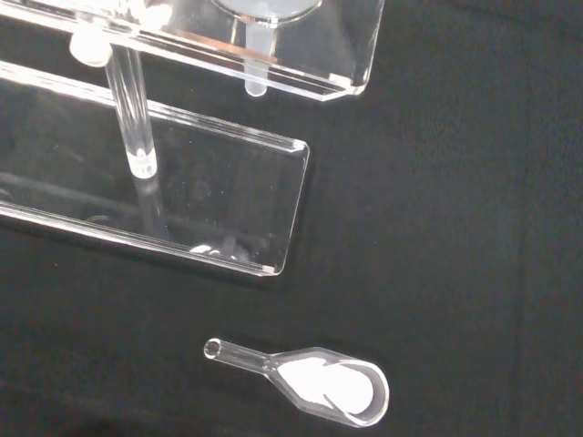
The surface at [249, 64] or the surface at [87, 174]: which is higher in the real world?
The surface at [249, 64] is higher.

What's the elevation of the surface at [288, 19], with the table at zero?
Its height is 7.4 inches.

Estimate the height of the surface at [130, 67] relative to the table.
It's 4.6 inches up.

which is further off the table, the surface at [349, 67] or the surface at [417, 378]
It's the surface at [349, 67].

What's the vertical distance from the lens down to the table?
It's 13.0 inches up.

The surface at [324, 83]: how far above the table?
Its height is 7.3 inches.

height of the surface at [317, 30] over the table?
Its height is 7.3 inches.

